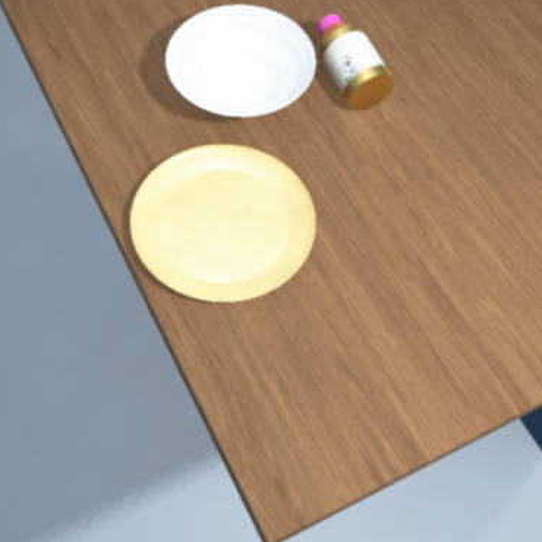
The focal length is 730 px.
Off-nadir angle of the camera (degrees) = 29
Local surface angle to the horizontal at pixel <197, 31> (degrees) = 44
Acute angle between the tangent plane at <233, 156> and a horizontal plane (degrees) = 24
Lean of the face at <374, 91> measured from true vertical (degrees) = 0
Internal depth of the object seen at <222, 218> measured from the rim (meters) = 0.012
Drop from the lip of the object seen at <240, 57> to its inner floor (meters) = 0.046
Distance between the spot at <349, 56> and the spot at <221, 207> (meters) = 0.242
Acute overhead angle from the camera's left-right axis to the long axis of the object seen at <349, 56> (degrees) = 67
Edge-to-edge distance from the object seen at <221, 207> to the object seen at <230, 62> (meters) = 0.034
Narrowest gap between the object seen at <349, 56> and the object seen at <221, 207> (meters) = 0.118
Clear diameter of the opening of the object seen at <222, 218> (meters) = 0.203
